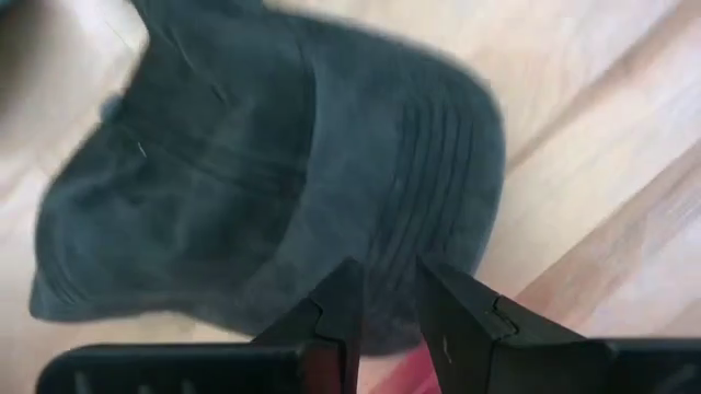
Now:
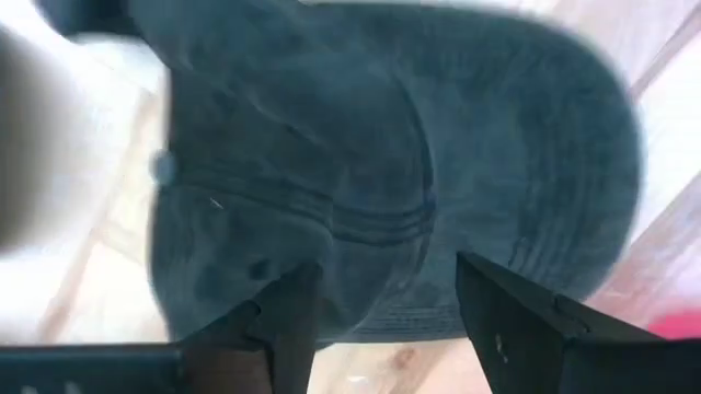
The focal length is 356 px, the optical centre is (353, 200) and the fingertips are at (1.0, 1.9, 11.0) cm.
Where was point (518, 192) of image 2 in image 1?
[382, 184]
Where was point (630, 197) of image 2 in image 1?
[487, 217]
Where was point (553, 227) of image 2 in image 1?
[409, 226]
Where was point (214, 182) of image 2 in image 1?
[146, 130]
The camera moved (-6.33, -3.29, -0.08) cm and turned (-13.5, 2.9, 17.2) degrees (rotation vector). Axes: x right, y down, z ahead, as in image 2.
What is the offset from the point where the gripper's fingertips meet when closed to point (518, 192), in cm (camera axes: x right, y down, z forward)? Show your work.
In image 1: (382, 184)
Lens distortion: small
Corrected for the turn = (382, 184) rotated by (13.5, -2.9, -17.2) degrees = (346, 93)
Shift in x = 346 - 518 = -172 px
Pixels from centre = 346 - 353 = -7 px
Depth = (focal length · move right - pixels from centre · move ahead) / shift = (356 · (-6.33) - (-7) · (-0.08)) / (-172) = (-2253.48 - 0.56) / (-172) = -2254.04 / (-172) = 13.1 cm
Right of the camera = (x - centre x) · depth / focal length = (518 - 353) · 13.1 / 356 = 6.1 cm
Down from the camera = (y - centre y) · depth / focal length = (192 - 200) · 13.1 / 356 = -0.3 cm
Offset = (right, down, depth) - fingertips = (6.1, -0.3, 13.1) - (1.0, 1.9, 11.0) = (5.1, -2.2, 2.1) cm
If I closed now, would that point be between the fingertips? no
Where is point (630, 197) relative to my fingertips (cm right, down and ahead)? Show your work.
In image 1: (487, 217)
Lens distortion: small
Corrected for the turn = (487, 217) rotated by (13.5, -2.9, -17.2) degrees = (457, 95)
Shift in x = 457 - 630 = -173 px
Pixels from centre = 457 - 353 = 104 px
Depth = (focal length · move right - pixels from centre · move ahead) / shift = (356 · (-6.33) - 104 · (-0.08)) / (-173) = (-2253.48 - (-8.32)) / (-173) = -2245.16 / (-173) = 13.0 cm
Right of the camera ≈ 10.3 cm
Down from the camera ≈ -0.1 cm
Offset = (right, down, depth) - fingertips = (10.3, -0.1, 13.0) - (1.0, 1.9, 11.0) = (9.3, -2.0, 2.0) cm
If I closed now, would that point be between the fingertips? no
